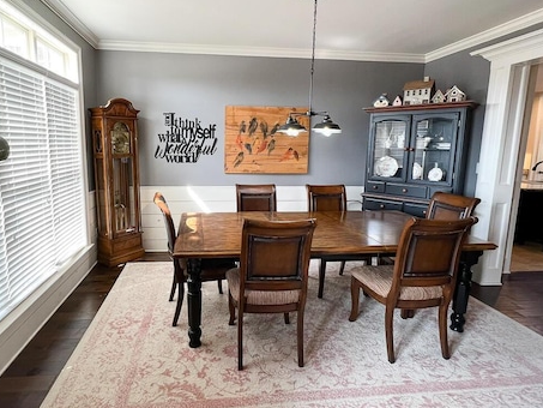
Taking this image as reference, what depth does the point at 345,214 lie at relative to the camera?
10.4 ft

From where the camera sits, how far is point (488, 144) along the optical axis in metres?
3.55

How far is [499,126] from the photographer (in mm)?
3425

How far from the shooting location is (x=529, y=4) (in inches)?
110

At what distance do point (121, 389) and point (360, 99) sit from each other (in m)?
4.13

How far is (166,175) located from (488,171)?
3.65 metres

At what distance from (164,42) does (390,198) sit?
331 cm

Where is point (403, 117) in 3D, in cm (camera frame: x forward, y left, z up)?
(383, -151, 103)

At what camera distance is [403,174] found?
391 cm

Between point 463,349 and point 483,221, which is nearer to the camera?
point 463,349

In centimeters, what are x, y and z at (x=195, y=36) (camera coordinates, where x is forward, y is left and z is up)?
(335, 88, 191)

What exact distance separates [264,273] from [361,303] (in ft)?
4.84

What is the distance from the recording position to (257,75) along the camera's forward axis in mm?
3939

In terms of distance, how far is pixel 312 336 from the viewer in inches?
96.6

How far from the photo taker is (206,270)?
2.38 m

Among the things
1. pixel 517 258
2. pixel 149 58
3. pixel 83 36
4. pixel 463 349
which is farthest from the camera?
pixel 517 258

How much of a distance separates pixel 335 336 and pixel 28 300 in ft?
7.51

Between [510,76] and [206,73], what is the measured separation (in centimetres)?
319

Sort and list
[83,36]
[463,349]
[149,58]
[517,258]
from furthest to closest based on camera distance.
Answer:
1. [517,258]
2. [149,58]
3. [83,36]
4. [463,349]

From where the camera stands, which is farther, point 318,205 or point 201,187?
point 201,187

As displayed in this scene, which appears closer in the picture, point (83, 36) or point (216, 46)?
point (83, 36)

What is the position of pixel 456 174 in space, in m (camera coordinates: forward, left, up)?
(3.57, -1.91, 0.33)

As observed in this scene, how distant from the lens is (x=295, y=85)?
4077 mm
